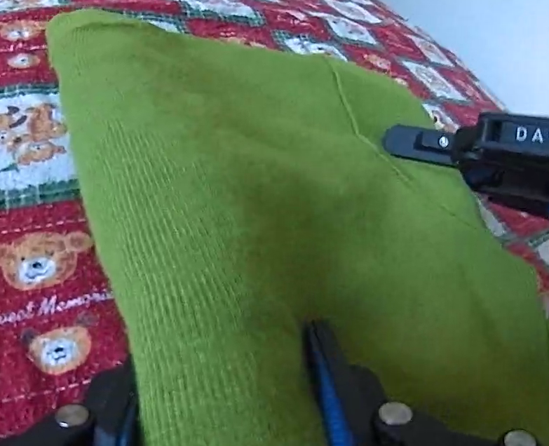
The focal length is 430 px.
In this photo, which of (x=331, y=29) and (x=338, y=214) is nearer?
(x=338, y=214)

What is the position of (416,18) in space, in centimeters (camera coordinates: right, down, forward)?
(61.7, -85.8, 160.7)

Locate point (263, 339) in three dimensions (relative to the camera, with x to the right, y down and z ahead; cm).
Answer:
(-0.2, 2.6, 9.3)

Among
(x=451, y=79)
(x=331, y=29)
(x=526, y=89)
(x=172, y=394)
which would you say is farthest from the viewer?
(x=526, y=89)

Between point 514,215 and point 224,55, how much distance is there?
26.3cm

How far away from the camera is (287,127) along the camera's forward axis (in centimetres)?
18.9

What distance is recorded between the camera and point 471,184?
234 mm

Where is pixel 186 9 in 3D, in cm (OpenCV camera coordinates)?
(-7.6, -19.2, 34.7)

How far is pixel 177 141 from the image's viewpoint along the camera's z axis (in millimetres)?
129

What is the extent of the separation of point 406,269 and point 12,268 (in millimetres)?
148

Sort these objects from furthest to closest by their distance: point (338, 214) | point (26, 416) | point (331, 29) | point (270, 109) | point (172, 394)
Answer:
point (331, 29), point (270, 109), point (338, 214), point (26, 416), point (172, 394)

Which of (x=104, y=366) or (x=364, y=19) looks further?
(x=364, y=19)

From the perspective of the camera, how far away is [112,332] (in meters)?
0.139

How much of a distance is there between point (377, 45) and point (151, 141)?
0.447 meters

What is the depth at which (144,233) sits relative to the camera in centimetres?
10.7

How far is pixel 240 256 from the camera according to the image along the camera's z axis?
0.350 ft

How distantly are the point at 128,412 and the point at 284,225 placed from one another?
2.86 inches

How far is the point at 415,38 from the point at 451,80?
4.79 inches

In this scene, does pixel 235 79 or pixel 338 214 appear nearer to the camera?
pixel 338 214

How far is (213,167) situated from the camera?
0.410ft

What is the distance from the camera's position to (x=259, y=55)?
23.4 cm

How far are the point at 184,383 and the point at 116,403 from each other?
0.015 metres

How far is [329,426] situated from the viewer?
8.2cm
